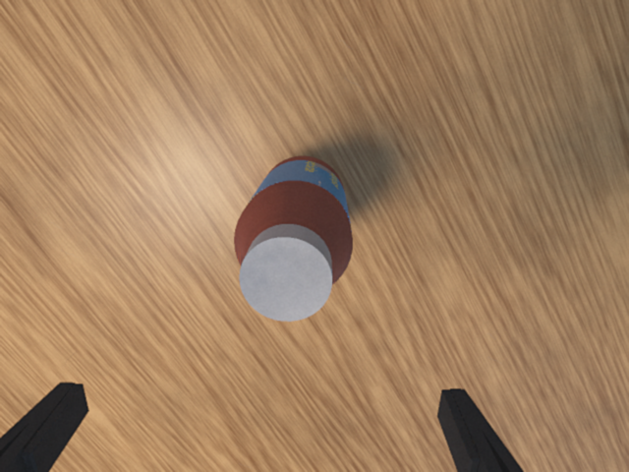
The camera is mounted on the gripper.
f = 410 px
Looking at pixel (64, 313) and the bottle near (294, 239), the camera sits closer to the bottle near (294, 239).
The camera is separated from pixel (64, 324) by 10 in.
Measured from the camera, pixel (362, 306) is 10 in away.
Comparing how far pixel (62, 51) and pixel (30, 316) are from the camera, the nearer is pixel (62, 51).
In terms of distance to the camera, between pixel (474, 363) and pixel (61, 116) the larger belongs to pixel (474, 363).
The straight-line distance between the bottle near (294, 239) and pixel (62, 51) is 7 in.
